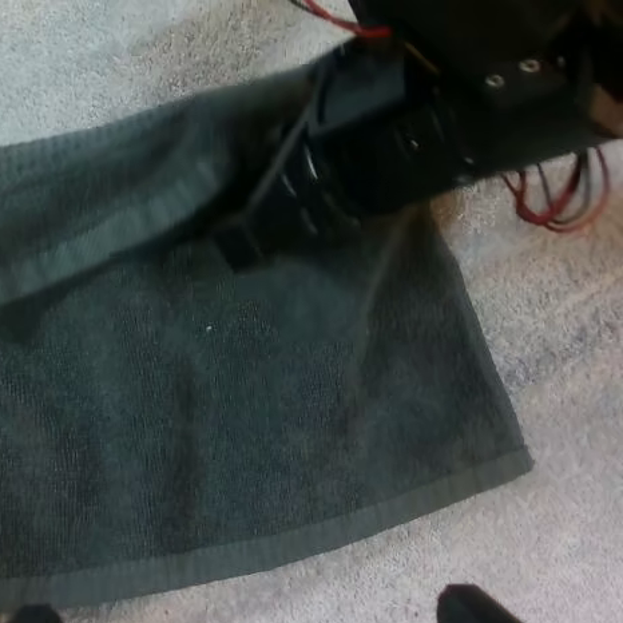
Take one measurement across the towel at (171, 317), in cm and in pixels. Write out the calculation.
True span: about 20.0 cm
Edges: (124, 121), (233, 575)
Span in the image = sqrt((233 - 124)^2 + (575 - 121)^2) = 467 px
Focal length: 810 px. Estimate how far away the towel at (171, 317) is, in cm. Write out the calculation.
Distance from the camera = focal length * true span / span in the image = 810 * 20.0 / 467 = 34.7 cm
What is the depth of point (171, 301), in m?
0.368
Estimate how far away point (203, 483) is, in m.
0.348
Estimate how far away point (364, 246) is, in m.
0.388
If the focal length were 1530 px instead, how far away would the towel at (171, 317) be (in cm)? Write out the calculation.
Distance from the camera = focal length * true span / span in the image = 1530 * 20.0 / 467 = 65.5 cm
